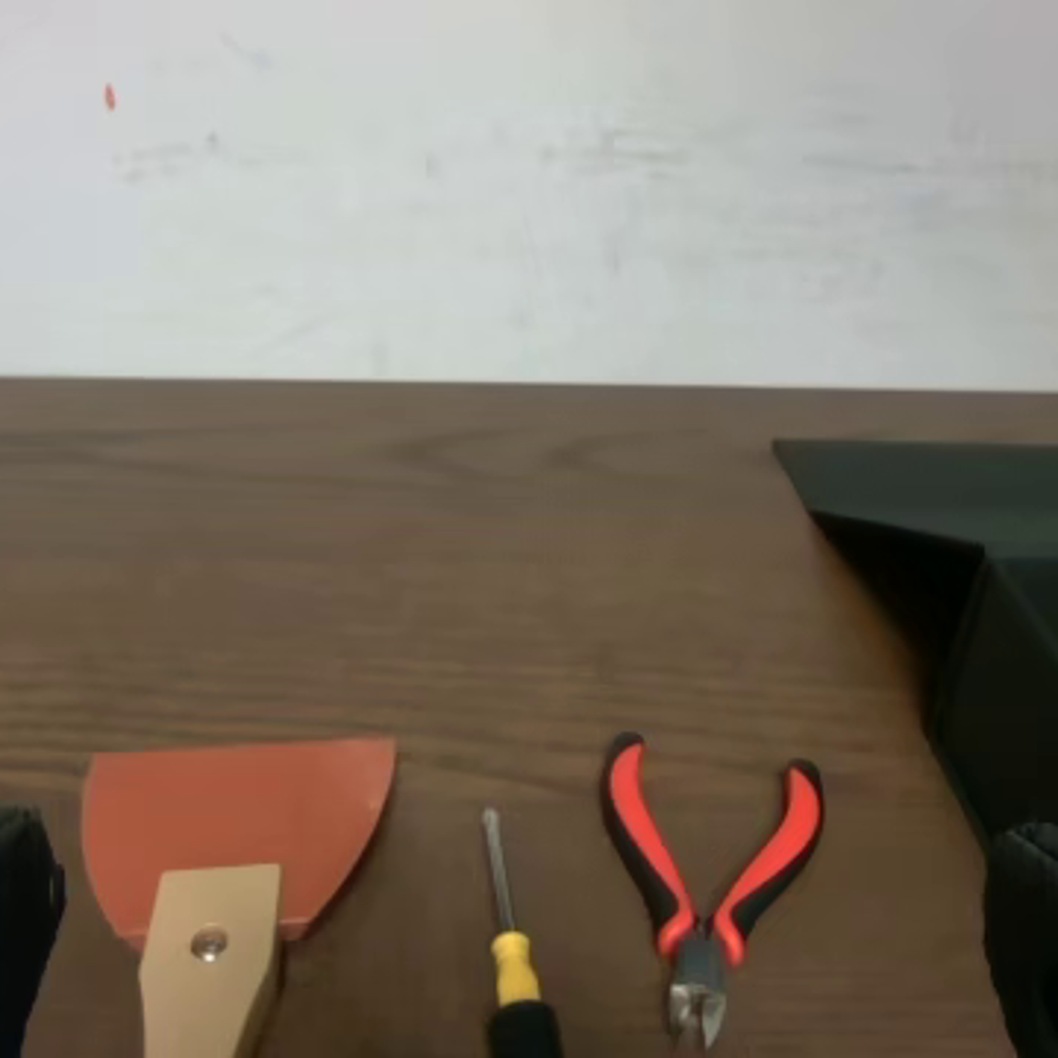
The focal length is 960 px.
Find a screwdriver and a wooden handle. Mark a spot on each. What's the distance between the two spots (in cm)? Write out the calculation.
Screwdriver: pixel (530, 1012), depth ≈ 24.4 cm
Wooden handle: pixel (210, 953), depth ≈ 25.7 cm
Difference in the image plane ≈ 8.7 cm
Depth difference = 25.7 - 24.4 = 1.3 cm
Distance = √(difference in the image plane² + depth difference²) = √(8.7² + 1.3²) = 8.8 cm
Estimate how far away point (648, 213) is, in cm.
61.6
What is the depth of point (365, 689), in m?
0.369
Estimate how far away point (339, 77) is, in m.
0.579
